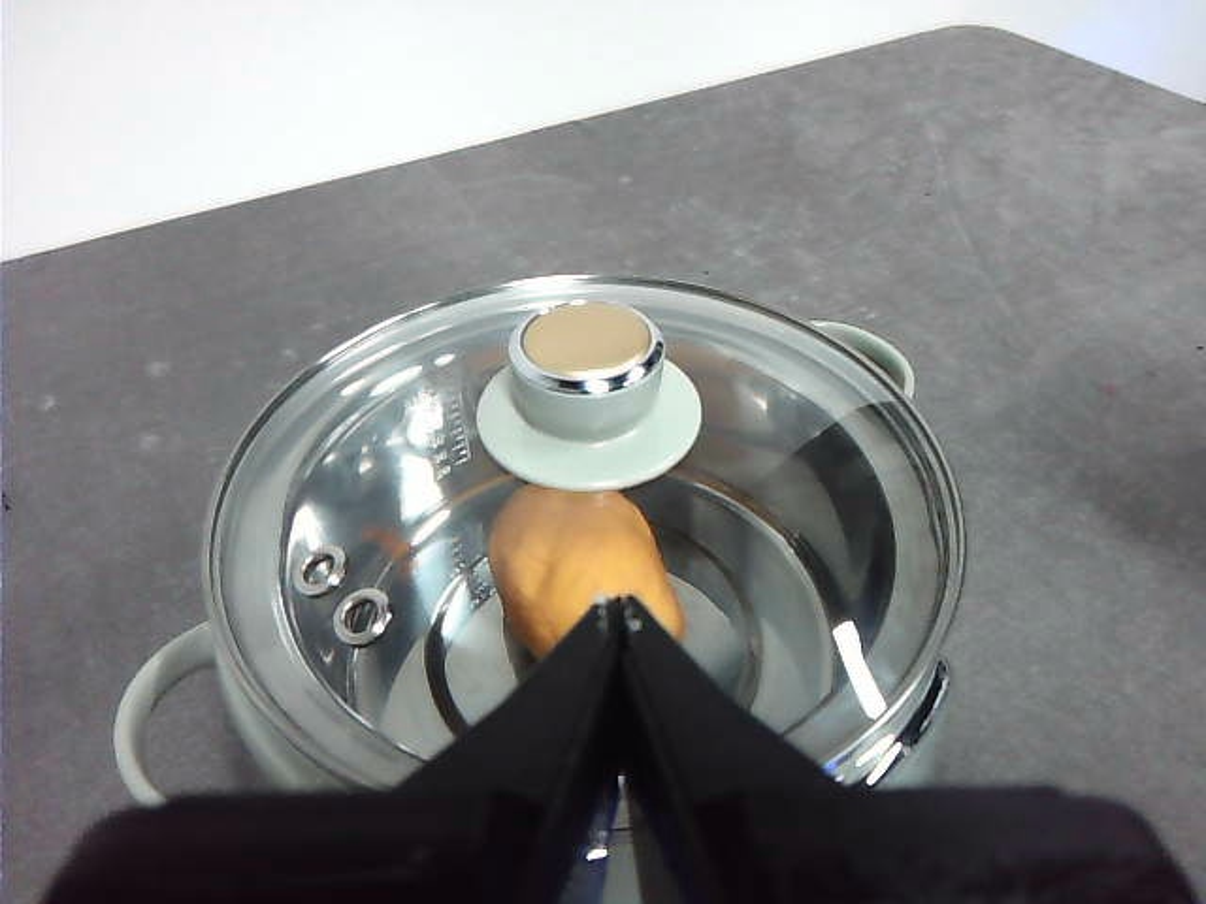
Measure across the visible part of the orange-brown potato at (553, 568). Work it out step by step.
True span: about 6.1 cm
Endpoints: (495, 576), (659, 554)
Span in the image = sqrt((659 - 495)^2 + (576 - 554)^2) = 165 px
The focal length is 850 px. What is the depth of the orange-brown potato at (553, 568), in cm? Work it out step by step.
Distance from the camera = focal length * true span / span in the image = 850 * 6.1 / 165 = 31.4 cm
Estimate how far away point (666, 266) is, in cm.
63.1
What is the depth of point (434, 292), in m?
0.61
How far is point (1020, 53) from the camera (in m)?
0.93
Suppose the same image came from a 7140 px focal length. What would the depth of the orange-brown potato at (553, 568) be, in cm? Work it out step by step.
Distance from the camera = focal length * true span / span in the image = 7140 * 6.1 / 165 = 264.0 cm
